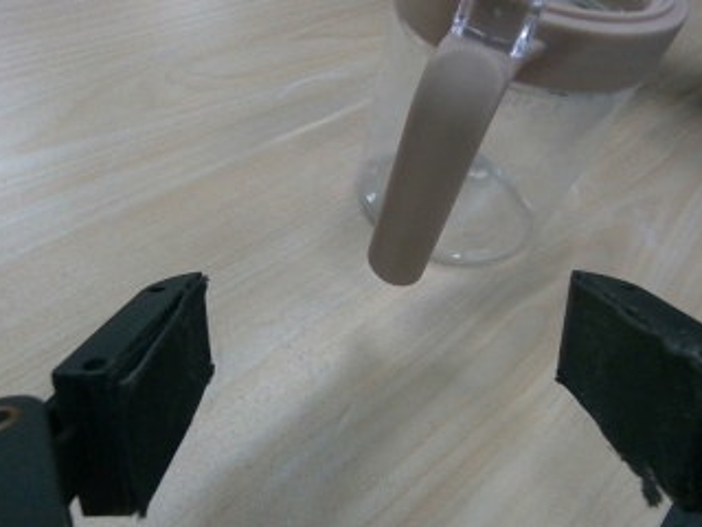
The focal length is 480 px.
true width of the thin beige handle ... 1.7cm
the thin beige handle measured length ... 6.7cm
distance from camera to the thin beige handle ... 10.1cm
depth reading for the jug ... 11.2cm
